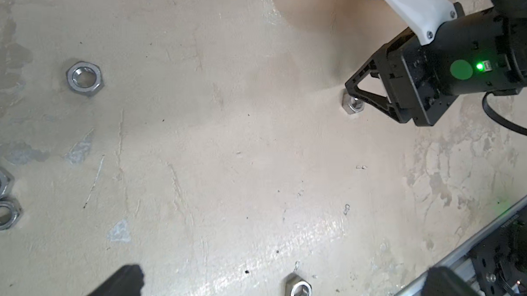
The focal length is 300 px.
In the image, the sideways direction toward the larger nut at 352,110 for the gripper is right.
Since the hex nut at 85,81 won't move, the larger nut at 352,110 must go to the left in the image to meet it.
